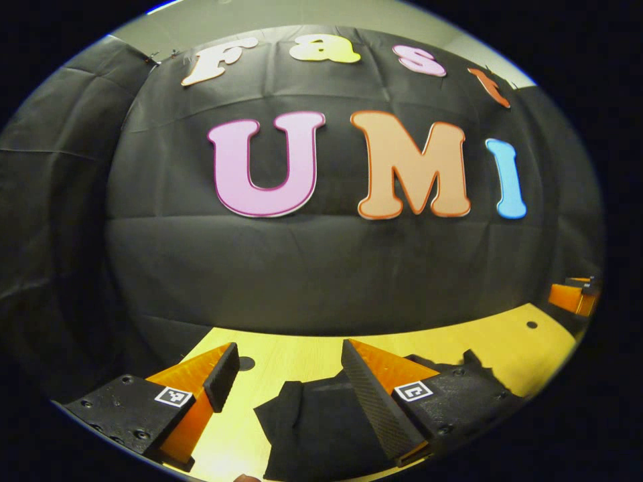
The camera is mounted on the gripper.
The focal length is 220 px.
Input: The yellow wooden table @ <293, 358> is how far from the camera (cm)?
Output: 38.2
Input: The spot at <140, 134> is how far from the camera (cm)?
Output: 41.1
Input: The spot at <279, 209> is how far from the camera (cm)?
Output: 44.0
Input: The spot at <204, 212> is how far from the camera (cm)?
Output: 43.5
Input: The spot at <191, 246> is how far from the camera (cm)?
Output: 43.8
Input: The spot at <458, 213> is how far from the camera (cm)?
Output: 43.5
